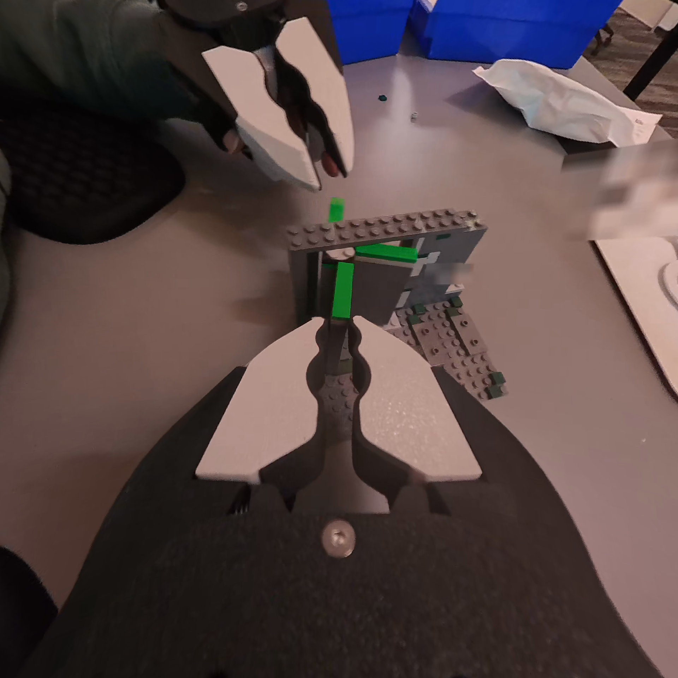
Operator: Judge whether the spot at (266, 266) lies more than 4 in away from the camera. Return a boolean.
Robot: true
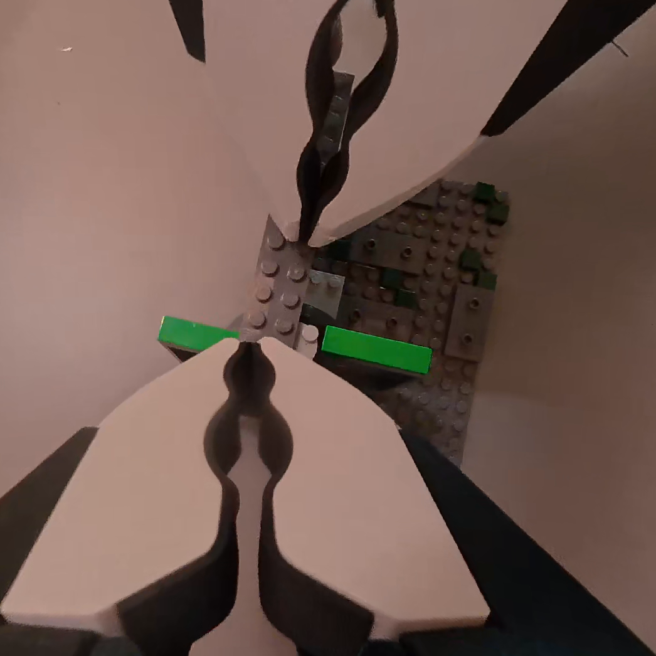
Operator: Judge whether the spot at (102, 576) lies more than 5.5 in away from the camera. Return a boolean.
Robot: false
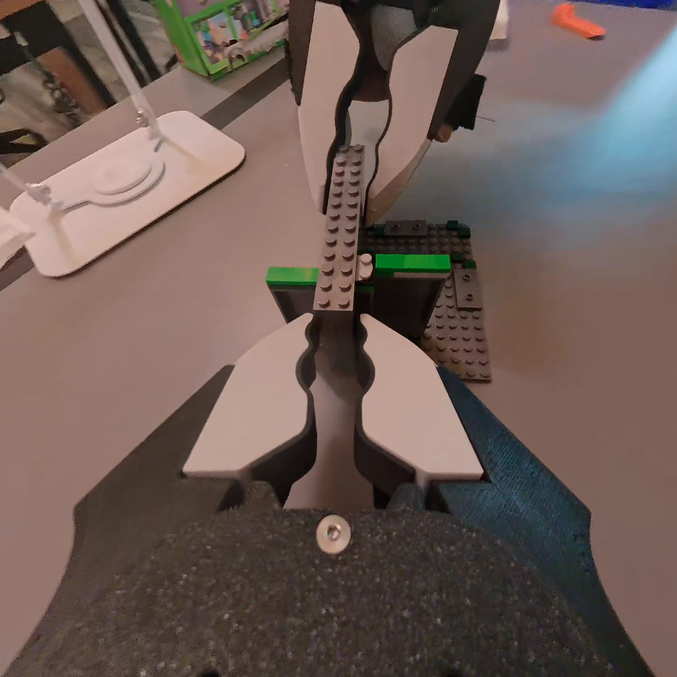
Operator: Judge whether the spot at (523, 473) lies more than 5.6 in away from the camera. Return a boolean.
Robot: false
